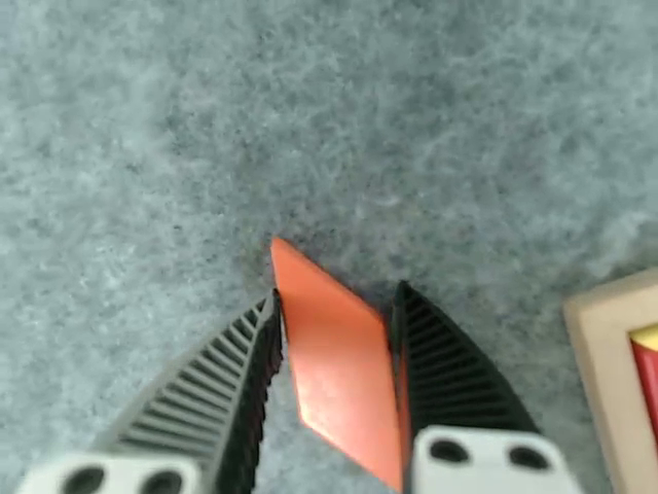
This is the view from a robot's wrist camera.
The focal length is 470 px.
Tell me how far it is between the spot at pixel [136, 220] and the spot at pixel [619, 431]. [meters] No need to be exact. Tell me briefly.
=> From the spot at pixel [136, 220] to the spot at pixel [619, 431] it is 0.14 m.
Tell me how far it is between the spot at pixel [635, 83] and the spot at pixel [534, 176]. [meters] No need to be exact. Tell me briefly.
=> From the spot at pixel [635, 83] to the spot at pixel [534, 176] it is 0.03 m.
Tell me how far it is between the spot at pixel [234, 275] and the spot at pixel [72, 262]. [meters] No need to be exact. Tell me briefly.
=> From the spot at pixel [234, 275] to the spot at pixel [72, 262] it is 0.05 m.
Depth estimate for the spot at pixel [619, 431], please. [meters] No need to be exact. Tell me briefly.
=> Looking through the camera, the spot at pixel [619, 431] is about 0.12 m away.
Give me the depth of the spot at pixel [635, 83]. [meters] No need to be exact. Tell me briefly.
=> The estimated depth of the spot at pixel [635, 83] from the camera is 0.12 m.
